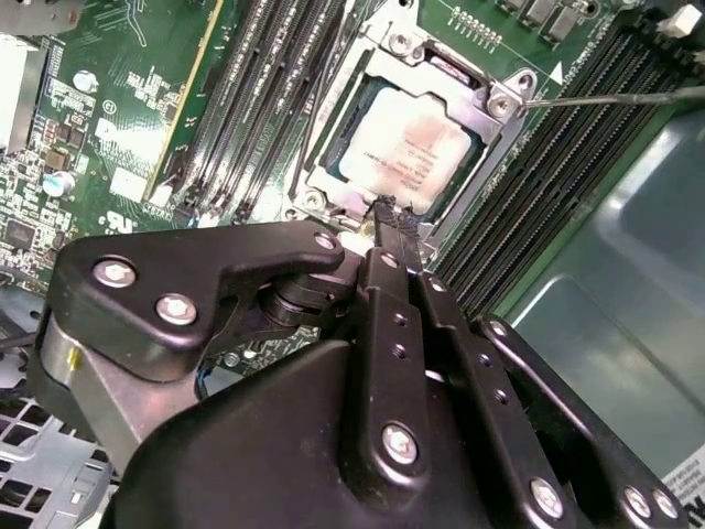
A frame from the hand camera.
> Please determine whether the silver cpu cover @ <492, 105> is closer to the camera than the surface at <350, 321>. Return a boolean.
false
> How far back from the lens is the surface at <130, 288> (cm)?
6.9 centimetres
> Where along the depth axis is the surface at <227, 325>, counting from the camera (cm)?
9.6 centimetres
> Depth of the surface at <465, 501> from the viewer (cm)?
6.7 centimetres
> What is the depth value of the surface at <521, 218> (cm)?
19.6 centimetres
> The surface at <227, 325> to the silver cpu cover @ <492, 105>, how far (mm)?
132 millimetres
